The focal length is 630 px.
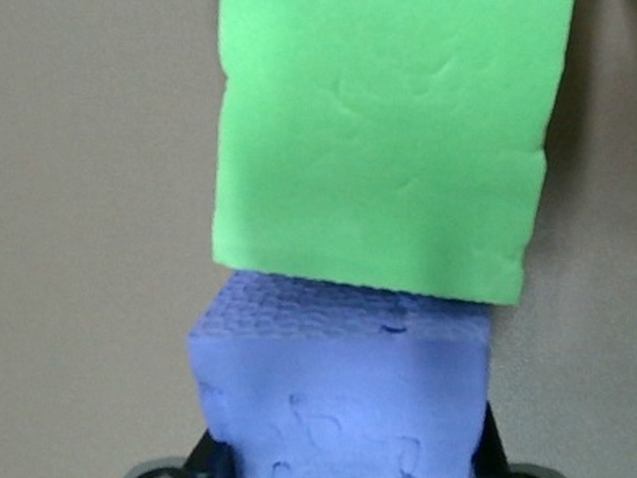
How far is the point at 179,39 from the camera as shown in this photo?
173 mm

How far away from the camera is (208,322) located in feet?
0.411

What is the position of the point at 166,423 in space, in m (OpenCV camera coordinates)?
(-0.052, 0.064, 0.229)

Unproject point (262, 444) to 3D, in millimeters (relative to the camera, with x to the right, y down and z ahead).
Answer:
(-11, 40, 128)

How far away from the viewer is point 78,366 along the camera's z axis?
228mm

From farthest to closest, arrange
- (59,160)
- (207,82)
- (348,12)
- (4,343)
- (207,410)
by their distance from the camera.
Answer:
1. (4,343)
2. (59,160)
3. (207,82)
4. (207,410)
5. (348,12)

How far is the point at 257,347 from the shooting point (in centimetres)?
11.9

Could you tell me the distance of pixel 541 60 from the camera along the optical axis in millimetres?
100

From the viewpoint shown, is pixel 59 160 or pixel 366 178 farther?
pixel 59 160

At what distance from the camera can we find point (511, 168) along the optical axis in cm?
10.8

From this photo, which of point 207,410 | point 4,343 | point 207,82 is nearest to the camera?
point 207,410

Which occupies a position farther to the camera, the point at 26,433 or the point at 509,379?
the point at 26,433

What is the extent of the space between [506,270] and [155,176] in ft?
0.376

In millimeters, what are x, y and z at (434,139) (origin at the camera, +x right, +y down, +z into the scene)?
(21, -18, 110)

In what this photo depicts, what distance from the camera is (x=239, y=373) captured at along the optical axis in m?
0.122

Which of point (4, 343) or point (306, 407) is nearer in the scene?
point (306, 407)

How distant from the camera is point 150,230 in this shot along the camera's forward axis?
199 millimetres

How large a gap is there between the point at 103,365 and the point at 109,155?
0.248 ft

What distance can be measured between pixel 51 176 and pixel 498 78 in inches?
5.78

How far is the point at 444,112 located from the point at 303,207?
0.032 meters

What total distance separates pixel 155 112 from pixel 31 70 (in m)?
0.037

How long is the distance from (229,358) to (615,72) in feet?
0.373

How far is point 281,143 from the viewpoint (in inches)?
4.58
